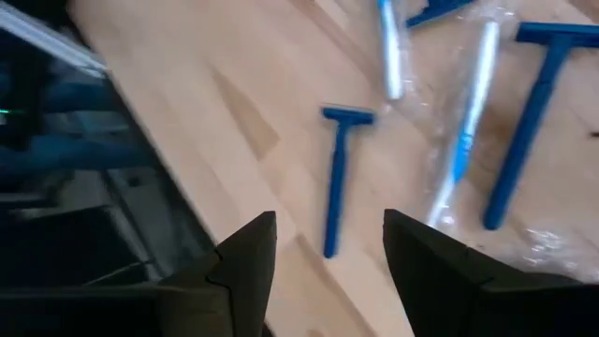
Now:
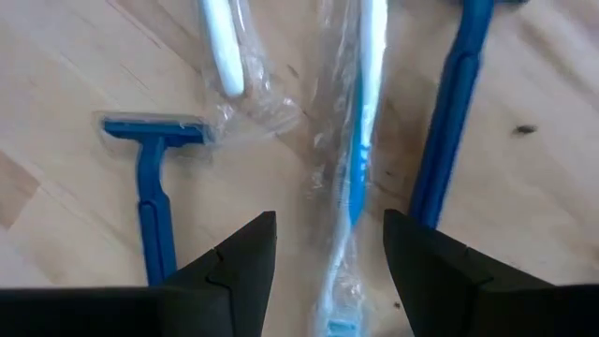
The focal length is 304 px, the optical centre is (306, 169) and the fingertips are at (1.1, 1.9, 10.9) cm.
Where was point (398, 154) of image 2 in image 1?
[494, 143]
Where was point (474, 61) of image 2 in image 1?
[547, 87]
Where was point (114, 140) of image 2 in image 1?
[324, 119]
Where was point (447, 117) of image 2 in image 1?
[524, 126]
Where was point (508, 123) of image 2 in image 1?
[582, 129]
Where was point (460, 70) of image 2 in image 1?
[536, 93]
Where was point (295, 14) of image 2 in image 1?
[437, 55]
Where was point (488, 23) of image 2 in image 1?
[561, 62]
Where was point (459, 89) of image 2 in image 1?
[533, 106]
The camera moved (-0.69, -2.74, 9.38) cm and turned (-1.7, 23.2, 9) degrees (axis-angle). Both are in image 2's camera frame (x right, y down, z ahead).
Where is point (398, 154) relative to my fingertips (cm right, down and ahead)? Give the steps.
Same point in image 1: (494, 143)
Lens distortion: small
With the camera's turn undone = (494, 143) rotated by (1.7, -23.2, -9) degrees = (347, 122)
Shift in x = 347 - 398 = -51 px
Pixels from centre = 347 - 306 = 41 px
Depth = (focal length * move right - pixels from centre * move ahead) / shift = (304 * (-0.69) - 41 * 9.38) / (-51) = (-209.76 - 384.58) / (-51) = -594.34 / (-51) = 11.7 cm
Right of the camera = (x - centre x) * depth / focal length = (398 - 306) * 11.7 / 304 = 3.5 cm
Down from the camera = (y - centre y) * depth / focal length = (154 - 169) * 11.7 / 304 = -0.6 cm
From the fingertips = (right, down, depth) - fingertips = (3.5, -0.6, 11.7) - (1.1, 1.9, 10.9) = (2.4, -2.5, 0.8) cm
Between the fingers? no
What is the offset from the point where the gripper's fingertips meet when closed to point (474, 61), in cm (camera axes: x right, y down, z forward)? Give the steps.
Same point in image 1: (547, 87)
Lens distortion: small
With the camera's turn undone = (547, 87) rotated by (1.7, -23.2, -9) degrees = (378, 71)
Shift in x = 378 - 474 = -96 px
Pixels from centre = 378 - 306 = 72 px
Depth = (focal length * move right - pixels from centre * move ahead) / shift = (304 * (-0.69) - 72 * 9.38) / (-96) = (-209.76 - 675.36) / (-96) = -885.12 / (-96) = 9.2 cm
Right of the camera = (x - centre x) * depth / focal length = (474 - 306) * 9.2 / 304 = 5.1 cm
Down from the camera = (y - centre y) * depth / focal length = (61 - 169) * 9.2 / 304 = -3.3 cm
From the fingertips = (right, down, depth) - fingertips = (5.1, -3.3, 9.2) - (1.1, 1.9, 10.9) = (4.0, -5.2, -1.7) cm
Between the fingers? no
